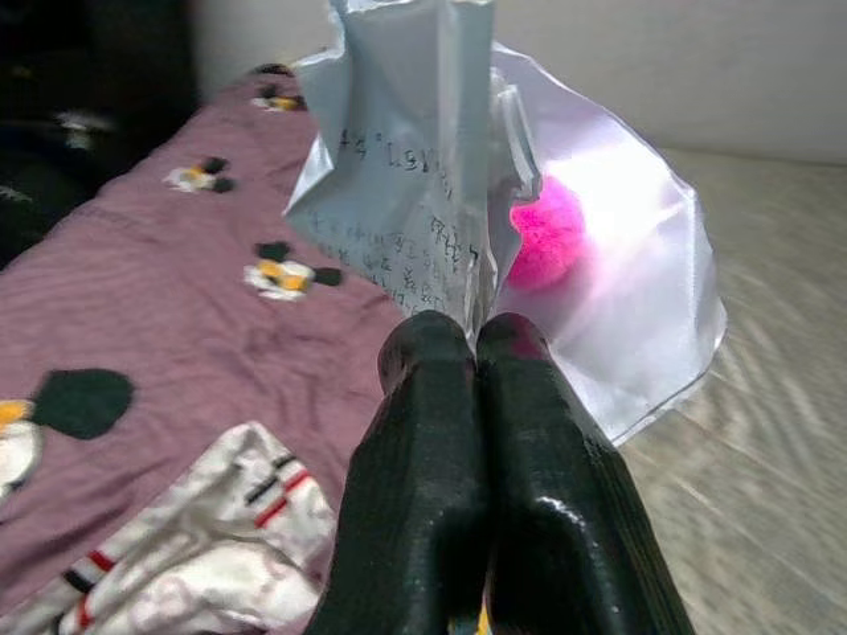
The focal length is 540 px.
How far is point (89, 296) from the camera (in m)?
0.644
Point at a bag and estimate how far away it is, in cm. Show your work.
Position in the image: (425, 155)
Edges: (315, 56), (711, 357)
Size in the image = √((711 − 315)² + (357 − 56)²) = 497 px
True size ≈ 10.5 cm
Distance from the camera = focal length × true size ÷ size in the image = 540 × 10.5 ÷ 497 = 11.4 cm
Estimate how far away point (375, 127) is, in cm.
12.7
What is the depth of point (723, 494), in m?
0.513
